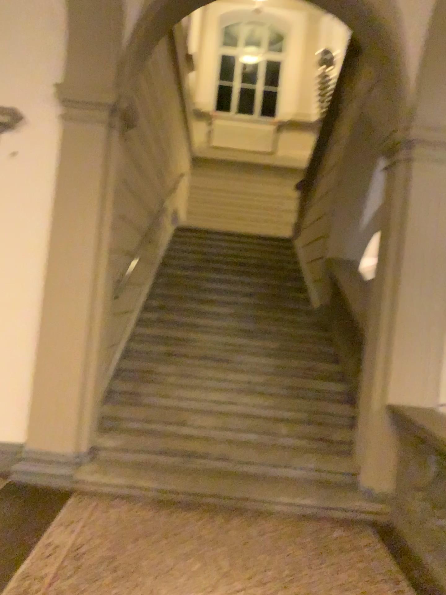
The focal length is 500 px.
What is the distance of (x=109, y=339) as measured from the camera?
4934mm

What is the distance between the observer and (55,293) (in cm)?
376

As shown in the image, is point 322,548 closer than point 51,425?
Yes

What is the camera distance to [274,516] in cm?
359

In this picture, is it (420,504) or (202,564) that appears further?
(420,504)

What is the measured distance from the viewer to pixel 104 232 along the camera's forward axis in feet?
13.0

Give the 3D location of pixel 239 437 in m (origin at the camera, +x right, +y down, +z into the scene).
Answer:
(0.15, 1.25, 4.27)

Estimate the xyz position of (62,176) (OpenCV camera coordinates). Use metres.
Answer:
(-1.21, -0.87, 3.79)

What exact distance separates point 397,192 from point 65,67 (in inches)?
107

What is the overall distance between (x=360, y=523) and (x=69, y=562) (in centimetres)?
203

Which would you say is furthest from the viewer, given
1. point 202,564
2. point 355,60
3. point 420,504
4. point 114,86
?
point 355,60

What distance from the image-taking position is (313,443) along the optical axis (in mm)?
4246

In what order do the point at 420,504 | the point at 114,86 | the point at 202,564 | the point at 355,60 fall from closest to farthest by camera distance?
the point at 202,564 < the point at 420,504 < the point at 114,86 < the point at 355,60

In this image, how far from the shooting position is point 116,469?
3834 mm

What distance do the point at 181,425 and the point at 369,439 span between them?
1.59 metres

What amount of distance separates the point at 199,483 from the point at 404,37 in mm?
3687

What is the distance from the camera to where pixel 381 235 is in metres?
3.98

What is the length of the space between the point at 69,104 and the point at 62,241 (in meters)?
1.04

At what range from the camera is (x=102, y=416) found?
4.39 metres

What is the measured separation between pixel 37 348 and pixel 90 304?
51 centimetres

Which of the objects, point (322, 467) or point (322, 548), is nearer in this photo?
point (322, 548)

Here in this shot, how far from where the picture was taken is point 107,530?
10.4 ft

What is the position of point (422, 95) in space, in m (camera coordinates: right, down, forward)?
(1.54, -1.50, 3.83)
